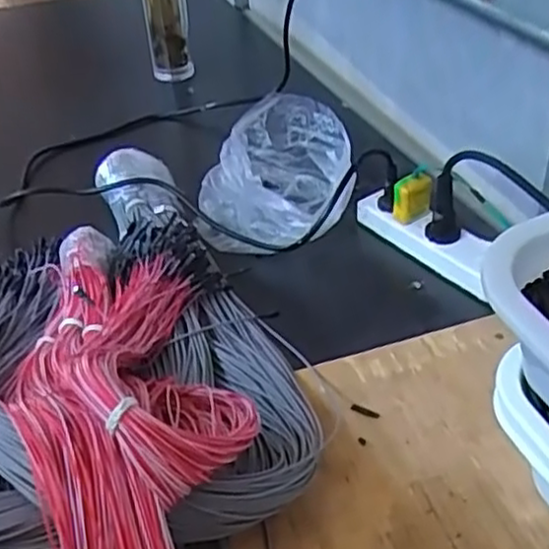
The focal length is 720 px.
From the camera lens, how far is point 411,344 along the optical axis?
22.27 inches

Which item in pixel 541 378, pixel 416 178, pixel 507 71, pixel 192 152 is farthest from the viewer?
pixel 192 152

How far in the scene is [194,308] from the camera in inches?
24.30

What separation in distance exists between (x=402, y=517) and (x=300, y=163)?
0.52 meters

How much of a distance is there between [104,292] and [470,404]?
315mm

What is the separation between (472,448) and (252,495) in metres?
0.17

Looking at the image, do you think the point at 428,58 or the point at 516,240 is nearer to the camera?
the point at 516,240

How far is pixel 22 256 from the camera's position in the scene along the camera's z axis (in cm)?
69.7

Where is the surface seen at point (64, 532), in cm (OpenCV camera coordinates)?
(-10.8, 13.2, 36.4)

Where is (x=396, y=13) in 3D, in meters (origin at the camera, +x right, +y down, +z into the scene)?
(0.180, -0.384, 1.065)

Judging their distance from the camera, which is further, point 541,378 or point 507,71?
point 507,71

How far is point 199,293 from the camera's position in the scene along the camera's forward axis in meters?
0.62

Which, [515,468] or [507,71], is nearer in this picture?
[515,468]

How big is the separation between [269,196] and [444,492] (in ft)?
1.33

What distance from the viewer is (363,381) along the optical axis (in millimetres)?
535

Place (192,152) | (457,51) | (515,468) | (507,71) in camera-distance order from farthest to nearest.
(192,152) → (457,51) → (507,71) → (515,468)

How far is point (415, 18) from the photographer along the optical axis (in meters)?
1.03

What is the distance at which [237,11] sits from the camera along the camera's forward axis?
153.9 centimetres

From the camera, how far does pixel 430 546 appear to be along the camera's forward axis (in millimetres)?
423

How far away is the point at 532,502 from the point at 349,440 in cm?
12.4

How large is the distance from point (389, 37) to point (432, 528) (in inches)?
34.95

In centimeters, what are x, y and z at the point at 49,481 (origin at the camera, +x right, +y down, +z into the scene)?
(-11.8, 10.9, 37.4)

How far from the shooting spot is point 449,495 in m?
0.45
